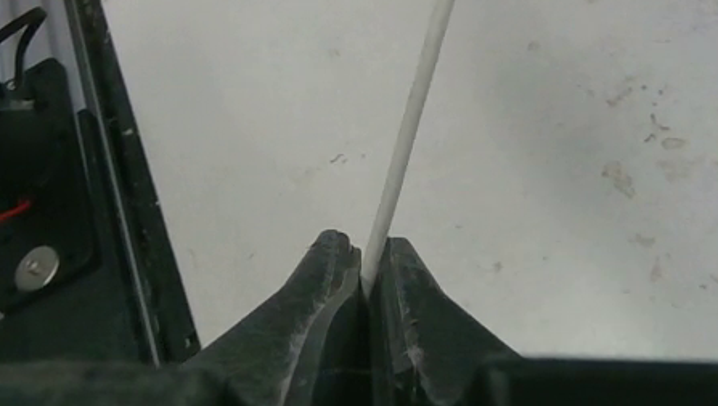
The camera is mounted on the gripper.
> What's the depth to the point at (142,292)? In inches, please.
16 in.
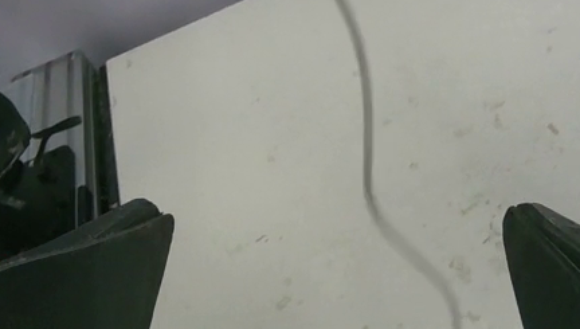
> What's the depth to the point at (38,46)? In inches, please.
29 in.
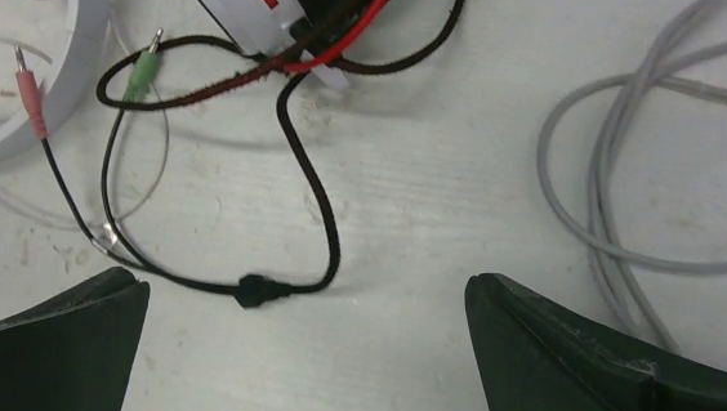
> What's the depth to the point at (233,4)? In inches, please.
8 in.
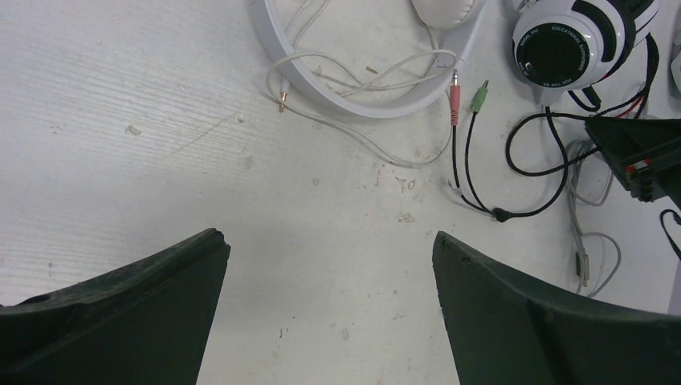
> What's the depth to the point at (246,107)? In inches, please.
10 in.
